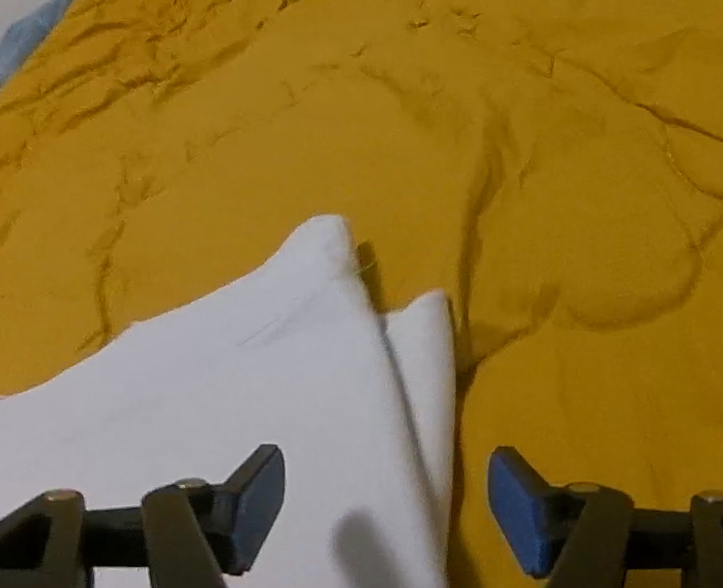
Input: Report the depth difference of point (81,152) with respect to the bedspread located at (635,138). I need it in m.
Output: Point (81,152) sits 0.484 m further back.
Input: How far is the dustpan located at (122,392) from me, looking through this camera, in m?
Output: I don't see the dustpan anywhere in the frame.
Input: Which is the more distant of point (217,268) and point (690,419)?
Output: Point (217,268) is further.
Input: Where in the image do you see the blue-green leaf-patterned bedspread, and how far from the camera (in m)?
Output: I can't find the blue-green leaf-patterned bedspread in this picture.
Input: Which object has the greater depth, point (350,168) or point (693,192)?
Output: Farther: point (350,168)
